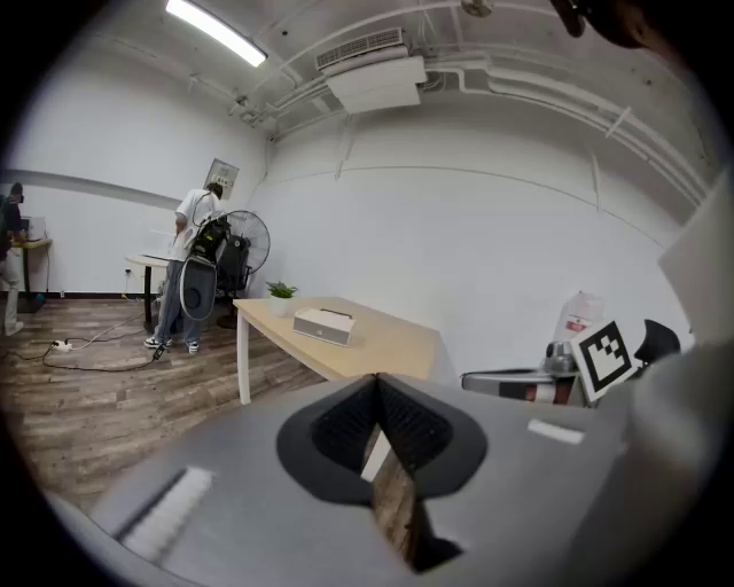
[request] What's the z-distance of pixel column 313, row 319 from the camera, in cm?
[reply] Depth: 68.8cm.
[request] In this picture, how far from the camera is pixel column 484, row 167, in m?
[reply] Looks like 1.085m.
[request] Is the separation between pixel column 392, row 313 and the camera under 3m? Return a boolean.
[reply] True
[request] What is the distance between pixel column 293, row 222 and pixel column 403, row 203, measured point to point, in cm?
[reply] Straight line: 141.4cm.
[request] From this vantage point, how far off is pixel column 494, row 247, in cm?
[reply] I'd say 108.9cm.
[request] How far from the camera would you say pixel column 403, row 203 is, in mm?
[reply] Roughly 1397mm from the viewpoint.
